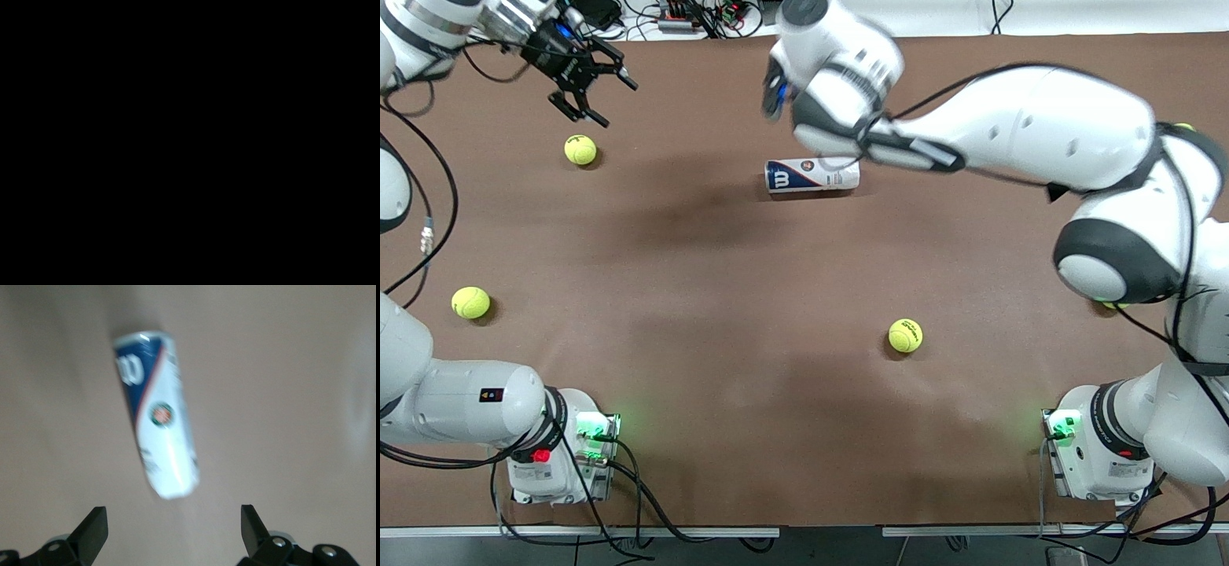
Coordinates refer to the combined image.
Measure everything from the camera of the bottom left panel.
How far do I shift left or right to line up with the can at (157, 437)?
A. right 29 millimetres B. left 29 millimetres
B
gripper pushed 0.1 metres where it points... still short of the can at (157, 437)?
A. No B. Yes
B
